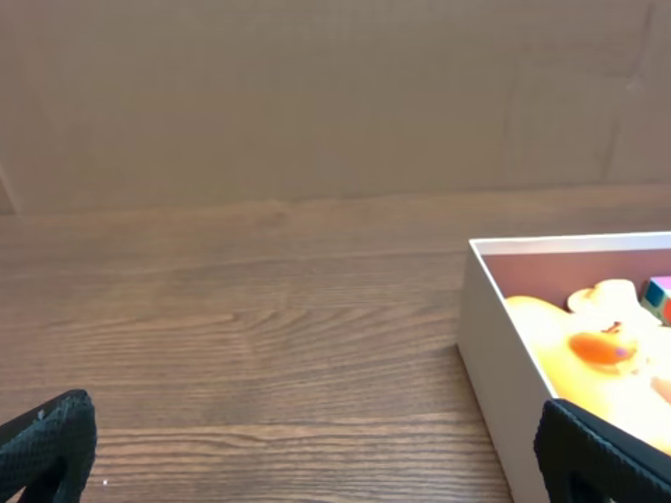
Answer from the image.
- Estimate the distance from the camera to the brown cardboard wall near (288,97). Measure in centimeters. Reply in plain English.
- Looks like 55.0 cm.
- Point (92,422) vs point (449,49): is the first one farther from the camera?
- no
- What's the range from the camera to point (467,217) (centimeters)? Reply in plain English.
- It's 54.7 cm away.
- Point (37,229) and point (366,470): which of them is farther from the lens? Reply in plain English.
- My answer is point (37,229).
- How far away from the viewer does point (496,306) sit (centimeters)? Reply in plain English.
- Approximately 26.5 cm.
